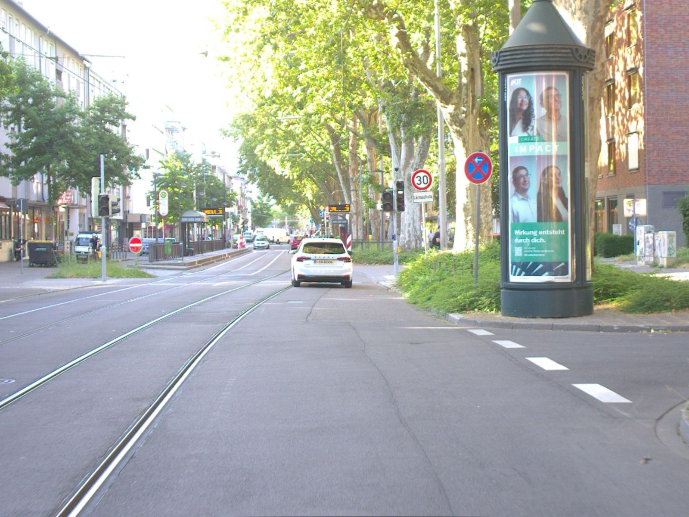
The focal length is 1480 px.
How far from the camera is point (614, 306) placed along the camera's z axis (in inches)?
1004

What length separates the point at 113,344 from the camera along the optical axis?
20.5 meters

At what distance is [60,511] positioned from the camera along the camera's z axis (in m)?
8.05

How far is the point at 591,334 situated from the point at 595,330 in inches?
46.6

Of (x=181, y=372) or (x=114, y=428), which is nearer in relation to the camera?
(x=114, y=428)

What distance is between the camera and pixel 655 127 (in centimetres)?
6955

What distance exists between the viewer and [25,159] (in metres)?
74.3

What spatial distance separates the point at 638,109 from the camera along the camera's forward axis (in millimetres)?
72743

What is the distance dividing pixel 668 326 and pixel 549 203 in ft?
10.2

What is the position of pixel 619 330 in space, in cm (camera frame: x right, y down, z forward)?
(415, 108, 2227)

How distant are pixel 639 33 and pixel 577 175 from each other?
5037 centimetres

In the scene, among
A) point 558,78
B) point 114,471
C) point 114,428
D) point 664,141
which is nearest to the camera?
point 114,471

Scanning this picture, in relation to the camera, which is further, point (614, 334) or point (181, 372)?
point (614, 334)

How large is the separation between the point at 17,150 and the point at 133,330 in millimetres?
52999

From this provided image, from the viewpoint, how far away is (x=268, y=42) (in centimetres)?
4160

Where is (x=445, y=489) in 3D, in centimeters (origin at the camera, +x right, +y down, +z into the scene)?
(58, 132, 853)

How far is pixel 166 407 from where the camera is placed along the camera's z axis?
12976mm

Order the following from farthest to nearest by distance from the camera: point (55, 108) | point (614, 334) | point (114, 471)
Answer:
point (55, 108)
point (614, 334)
point (114, 471)

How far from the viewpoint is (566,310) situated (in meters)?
23.9

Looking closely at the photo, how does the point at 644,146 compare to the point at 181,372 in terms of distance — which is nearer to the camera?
the point at 181,372

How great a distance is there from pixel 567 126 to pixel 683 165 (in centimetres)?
4696

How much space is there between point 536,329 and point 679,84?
48.6 metres

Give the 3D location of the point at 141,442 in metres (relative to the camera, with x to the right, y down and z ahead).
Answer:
(-1.52, 1.36, 11.01)
